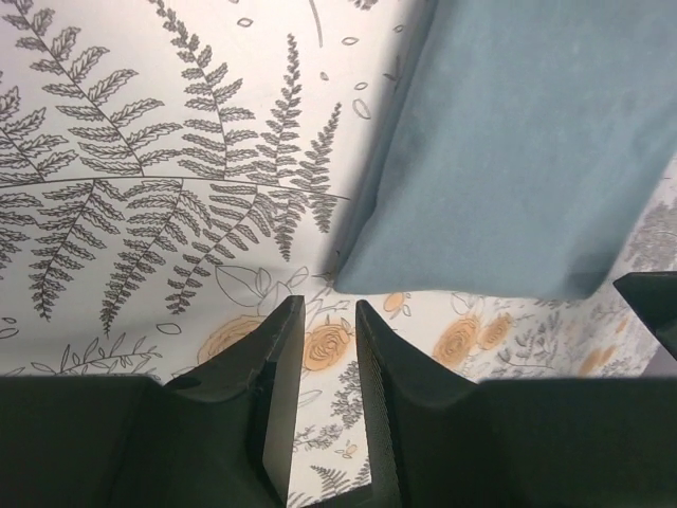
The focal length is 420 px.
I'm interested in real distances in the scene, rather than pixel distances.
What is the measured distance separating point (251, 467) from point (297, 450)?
0.561 feet

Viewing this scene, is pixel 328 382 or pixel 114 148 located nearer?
pixel 114 148

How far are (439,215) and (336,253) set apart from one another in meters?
0.054

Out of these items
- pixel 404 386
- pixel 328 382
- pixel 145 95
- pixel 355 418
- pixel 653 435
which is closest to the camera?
pixel 653 435

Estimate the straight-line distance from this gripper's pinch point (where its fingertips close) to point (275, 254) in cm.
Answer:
2.9

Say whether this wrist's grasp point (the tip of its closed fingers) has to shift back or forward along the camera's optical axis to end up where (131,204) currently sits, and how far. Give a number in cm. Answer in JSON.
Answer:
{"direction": "back", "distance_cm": 2.6}

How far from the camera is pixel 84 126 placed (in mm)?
108

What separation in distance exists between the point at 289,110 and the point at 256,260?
5.5cm

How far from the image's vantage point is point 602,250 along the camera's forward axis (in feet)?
1.039

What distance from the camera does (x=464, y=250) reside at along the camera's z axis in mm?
215

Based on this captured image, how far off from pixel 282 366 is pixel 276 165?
77 millimetres

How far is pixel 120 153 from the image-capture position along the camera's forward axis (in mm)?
116

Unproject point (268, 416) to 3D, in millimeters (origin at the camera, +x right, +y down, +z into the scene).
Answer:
(-11, 27, 71)

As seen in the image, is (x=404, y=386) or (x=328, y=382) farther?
(x=328, y=382)

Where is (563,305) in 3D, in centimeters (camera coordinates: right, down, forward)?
(18.6, 3.8, 32.8)

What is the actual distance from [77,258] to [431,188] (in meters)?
0.135

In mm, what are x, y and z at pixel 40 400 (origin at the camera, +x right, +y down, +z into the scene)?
(-24, 12, 33)

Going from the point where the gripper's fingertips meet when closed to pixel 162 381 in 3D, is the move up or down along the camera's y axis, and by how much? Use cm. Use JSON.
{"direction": "down", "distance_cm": 2.8}

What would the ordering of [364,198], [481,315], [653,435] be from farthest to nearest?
[481,315]
[364,198]
[653,435]

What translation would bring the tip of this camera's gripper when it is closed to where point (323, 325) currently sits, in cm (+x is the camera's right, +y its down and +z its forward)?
(-0.2, 1.3, 4.0)

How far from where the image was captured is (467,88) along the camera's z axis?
165 millimetres

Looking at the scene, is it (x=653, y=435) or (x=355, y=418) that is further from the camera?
(x=355, y=418)

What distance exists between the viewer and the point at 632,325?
0.453 m

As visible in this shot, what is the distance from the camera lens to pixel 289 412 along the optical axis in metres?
0.103

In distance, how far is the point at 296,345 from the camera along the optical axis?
0.392 ft

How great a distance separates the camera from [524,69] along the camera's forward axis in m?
0.181

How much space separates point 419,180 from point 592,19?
112 millimetres
